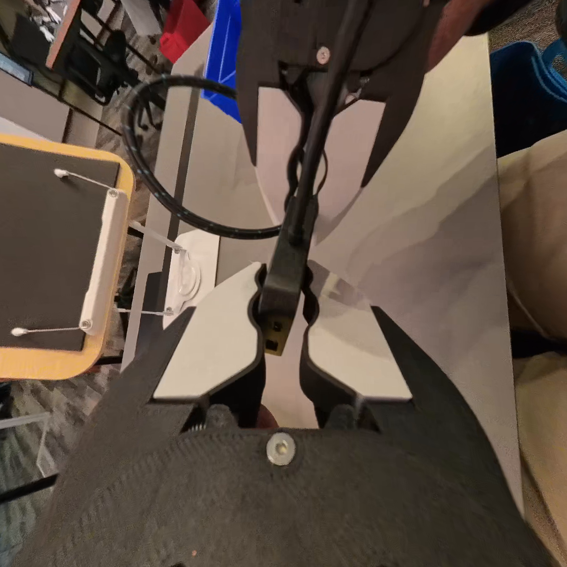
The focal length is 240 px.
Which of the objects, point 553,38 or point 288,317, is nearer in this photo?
point 288,317

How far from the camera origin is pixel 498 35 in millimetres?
851

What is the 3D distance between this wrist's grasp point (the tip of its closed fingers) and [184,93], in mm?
812

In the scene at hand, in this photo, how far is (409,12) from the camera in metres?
0.096

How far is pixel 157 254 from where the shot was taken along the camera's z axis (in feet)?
2.016

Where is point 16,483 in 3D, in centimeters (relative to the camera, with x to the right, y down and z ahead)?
(-373.2, 279.1, 332.4)

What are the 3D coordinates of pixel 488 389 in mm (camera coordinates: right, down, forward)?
(180, 93, 209)

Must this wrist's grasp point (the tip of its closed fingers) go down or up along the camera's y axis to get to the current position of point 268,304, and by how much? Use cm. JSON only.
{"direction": "down", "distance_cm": 1.8}

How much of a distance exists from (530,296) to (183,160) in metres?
0.714

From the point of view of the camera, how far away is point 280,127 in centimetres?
13.3

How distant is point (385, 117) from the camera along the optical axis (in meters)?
0.119

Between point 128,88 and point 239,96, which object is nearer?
point 239,96

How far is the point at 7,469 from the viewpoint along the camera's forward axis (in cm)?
368.9

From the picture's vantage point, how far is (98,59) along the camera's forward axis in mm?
1850

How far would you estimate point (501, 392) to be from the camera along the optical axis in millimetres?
204

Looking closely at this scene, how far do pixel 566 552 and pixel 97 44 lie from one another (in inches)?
152.04

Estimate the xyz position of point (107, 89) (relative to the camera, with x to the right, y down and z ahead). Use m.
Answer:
(-1.647, -1.816, 2.232)

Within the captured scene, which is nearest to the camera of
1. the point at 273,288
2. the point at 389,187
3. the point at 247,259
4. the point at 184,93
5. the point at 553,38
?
the point at 273,288

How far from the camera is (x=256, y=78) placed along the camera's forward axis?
0.407ft

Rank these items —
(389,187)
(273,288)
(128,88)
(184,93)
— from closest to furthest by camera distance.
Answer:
(273,288) < (389,187) < (184,93) < (128,88)

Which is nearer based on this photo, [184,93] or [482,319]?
[482,319]

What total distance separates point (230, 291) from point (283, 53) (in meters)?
0.117

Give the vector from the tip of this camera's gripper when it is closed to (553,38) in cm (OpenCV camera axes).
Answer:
(86.5, -77.3, 61.9)

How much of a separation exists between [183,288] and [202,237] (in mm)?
116

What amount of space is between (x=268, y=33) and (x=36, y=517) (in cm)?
465.0

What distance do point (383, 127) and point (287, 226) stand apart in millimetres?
75

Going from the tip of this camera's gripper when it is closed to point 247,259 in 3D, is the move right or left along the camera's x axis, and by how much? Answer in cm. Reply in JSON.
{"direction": "left", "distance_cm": 6.3}
